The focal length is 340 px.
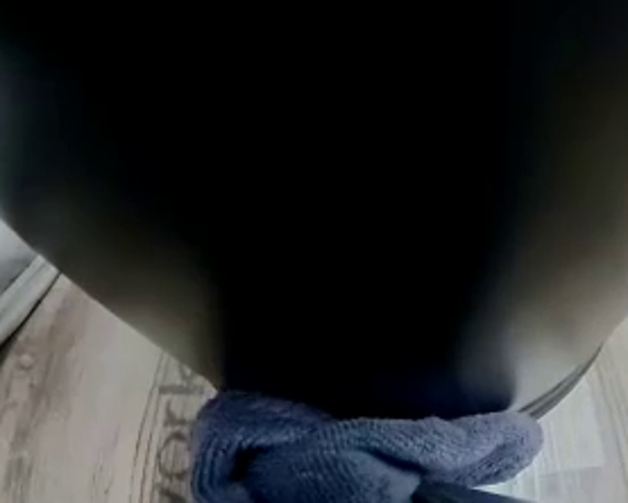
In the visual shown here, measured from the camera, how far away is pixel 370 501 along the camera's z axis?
0.067m

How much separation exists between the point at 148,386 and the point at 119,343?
0.135ft

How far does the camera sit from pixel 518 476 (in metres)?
0.089

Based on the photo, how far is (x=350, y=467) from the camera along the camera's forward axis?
0.068 m

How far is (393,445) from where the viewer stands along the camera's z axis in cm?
7.1

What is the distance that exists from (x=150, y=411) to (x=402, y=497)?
13.1 cm

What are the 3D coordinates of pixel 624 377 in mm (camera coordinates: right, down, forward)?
(122, 45, 96)

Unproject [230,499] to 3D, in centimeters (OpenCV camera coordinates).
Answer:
(-2.3, 6.1, 7.2)

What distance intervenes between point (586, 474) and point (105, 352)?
243 mm

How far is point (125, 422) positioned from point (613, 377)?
0.223 m

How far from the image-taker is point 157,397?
15.4cm

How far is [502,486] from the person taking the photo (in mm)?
89

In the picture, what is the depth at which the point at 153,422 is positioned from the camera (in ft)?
0.479

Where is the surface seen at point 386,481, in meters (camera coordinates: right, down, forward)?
(0.016, 0.055, 0.070)

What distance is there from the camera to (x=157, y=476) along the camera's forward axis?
0.127m

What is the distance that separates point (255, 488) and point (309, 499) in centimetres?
1.5

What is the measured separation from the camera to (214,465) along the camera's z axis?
0.246 feet
